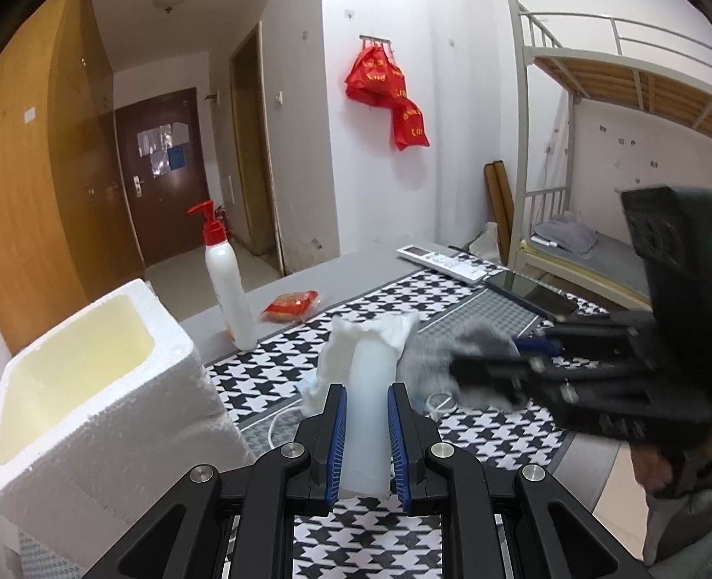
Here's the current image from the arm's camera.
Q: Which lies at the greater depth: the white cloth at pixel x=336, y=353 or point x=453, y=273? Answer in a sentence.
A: Checking the white cloth at pixel x=336, y=353 against point x=453, y=273, the farther from the camera turns out to be point x=453, y=273.
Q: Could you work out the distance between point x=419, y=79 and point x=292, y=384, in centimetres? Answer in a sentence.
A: Between point x=419, y=79 and point x=292, y=384, the distance is 178.9 centimetres.
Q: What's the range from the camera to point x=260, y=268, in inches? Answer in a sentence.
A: The depth of point x=260, y=268 is 102.5 inches.
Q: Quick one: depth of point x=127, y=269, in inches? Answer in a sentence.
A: In camera coordinates, point x=127, y=269 has a depth of 79.5 inches.
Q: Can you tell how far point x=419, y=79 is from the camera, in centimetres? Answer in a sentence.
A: Looking through the camera, point x=419, y=79 is about 142.3 centimetres away.
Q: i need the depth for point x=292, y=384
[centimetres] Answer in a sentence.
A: The z-distance from the camera to point x=292, y=384 is 32.3 centimetres.
